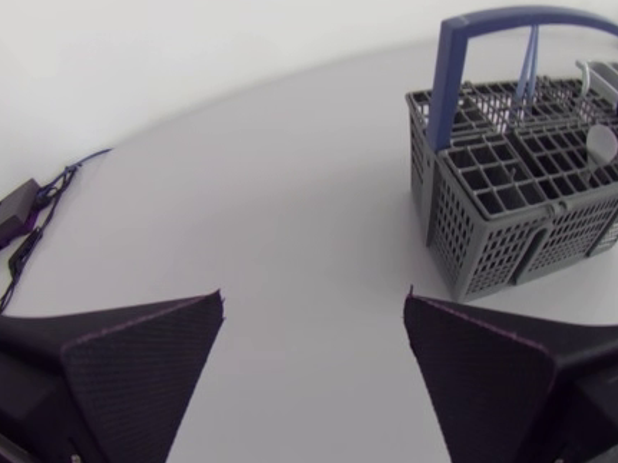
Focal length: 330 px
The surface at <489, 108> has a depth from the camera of 22.3 centimetres.
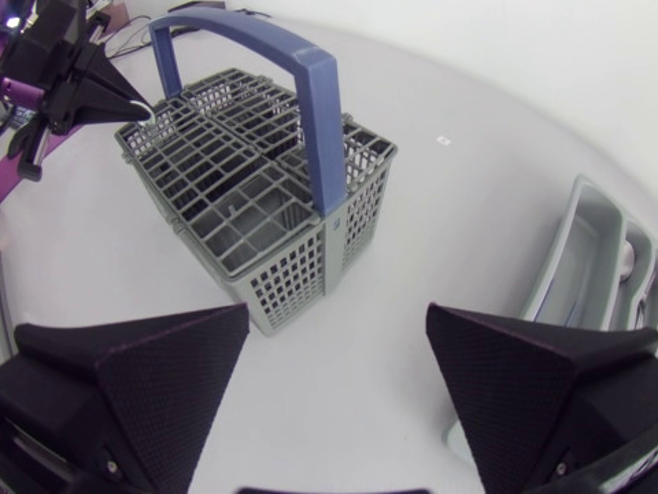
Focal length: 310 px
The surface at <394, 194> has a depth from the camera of 34.7 centimetres.
